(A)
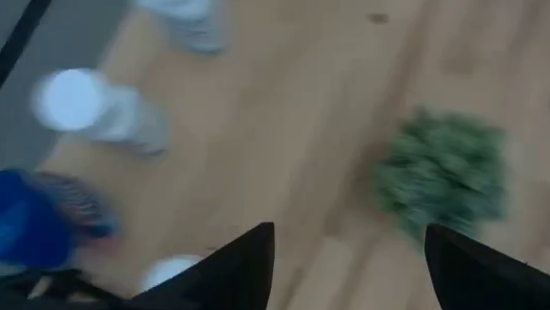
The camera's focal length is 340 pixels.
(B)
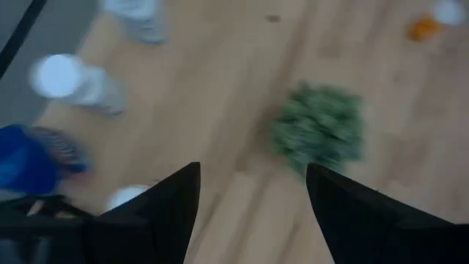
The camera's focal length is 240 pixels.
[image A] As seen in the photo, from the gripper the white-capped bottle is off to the left.
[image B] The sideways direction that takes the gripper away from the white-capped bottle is right.
